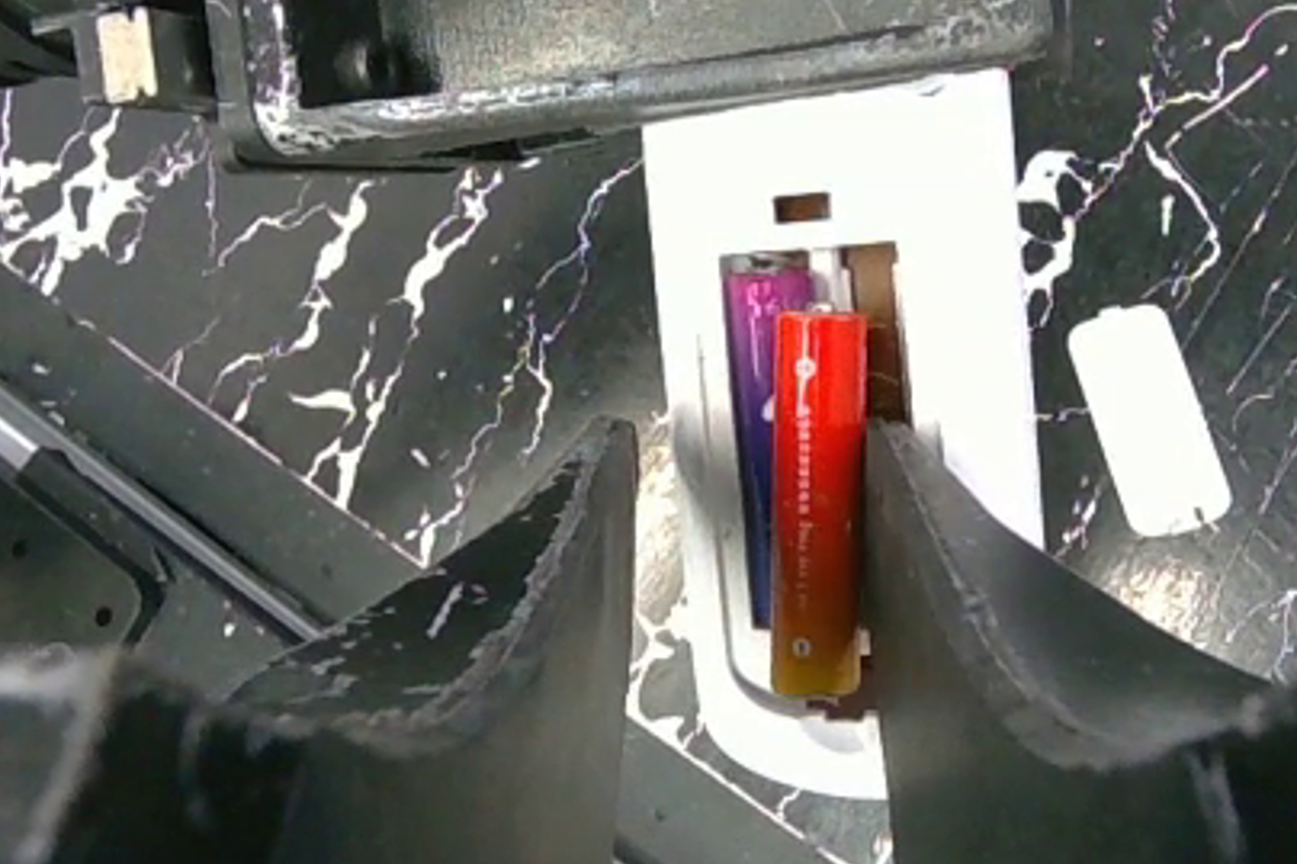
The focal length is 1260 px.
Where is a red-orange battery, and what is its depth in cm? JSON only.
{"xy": [817, 425], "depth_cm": 14.1}
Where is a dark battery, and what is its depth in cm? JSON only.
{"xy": [762, 284], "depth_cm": 14.8}
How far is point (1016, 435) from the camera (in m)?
0.15
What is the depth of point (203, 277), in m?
0.42
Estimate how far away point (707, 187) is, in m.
0.15
